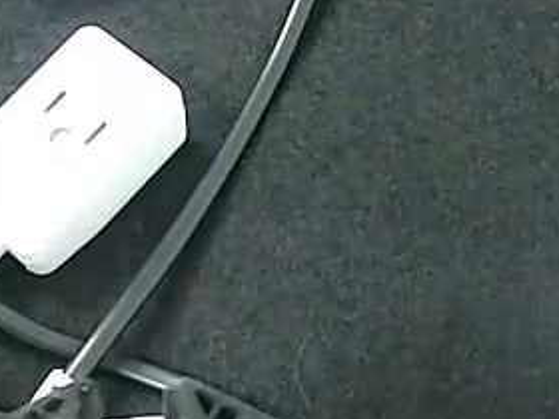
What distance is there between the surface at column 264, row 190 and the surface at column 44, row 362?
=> 2.4 inches.
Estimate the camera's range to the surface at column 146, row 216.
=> 8.0 inches.
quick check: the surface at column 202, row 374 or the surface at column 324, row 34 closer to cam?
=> The surface at column 202, row 374.
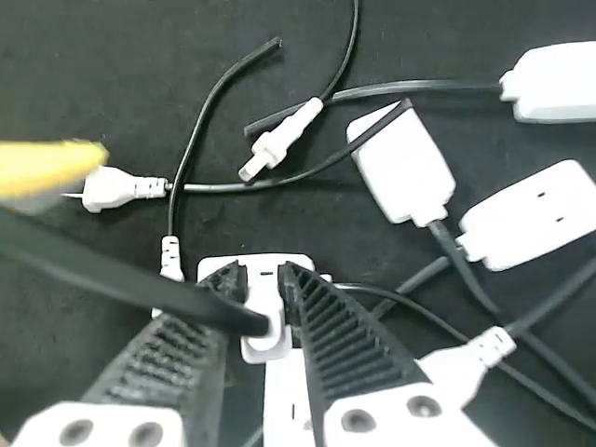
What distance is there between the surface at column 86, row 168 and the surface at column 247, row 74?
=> 4.1 inches.
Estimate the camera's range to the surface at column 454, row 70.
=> 8.4 inches.
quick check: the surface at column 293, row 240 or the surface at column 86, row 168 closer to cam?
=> The surface at column 86, row 168.
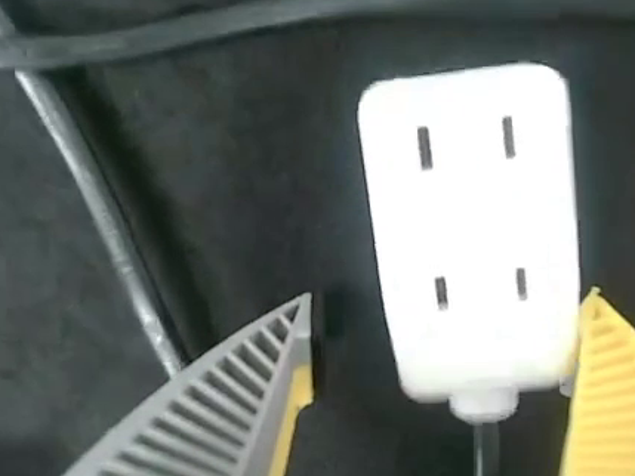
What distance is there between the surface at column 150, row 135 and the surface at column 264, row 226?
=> 1.0 inches.
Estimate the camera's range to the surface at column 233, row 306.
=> 5.0 inches.
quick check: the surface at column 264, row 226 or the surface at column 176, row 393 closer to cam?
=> The surface at column 176, row 393.
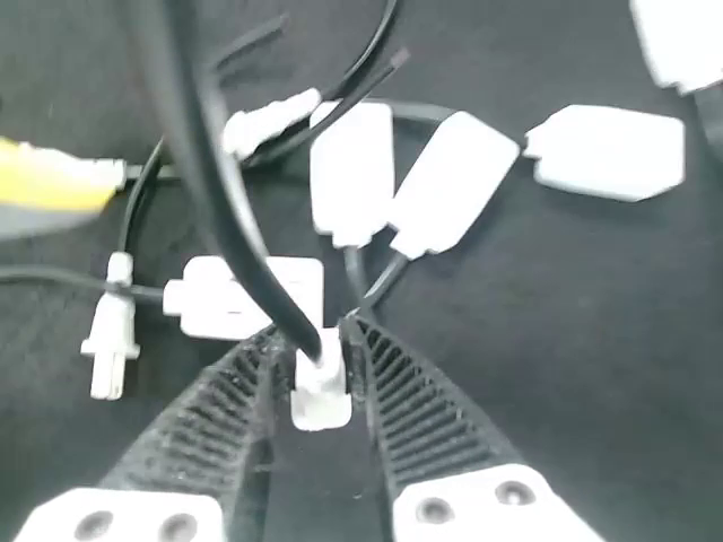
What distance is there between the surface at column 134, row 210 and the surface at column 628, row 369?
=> 8.3 inches.
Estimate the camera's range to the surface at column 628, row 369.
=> 8.2 inches.
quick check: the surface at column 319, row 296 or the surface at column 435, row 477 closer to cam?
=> The surface at column 435, row 477.
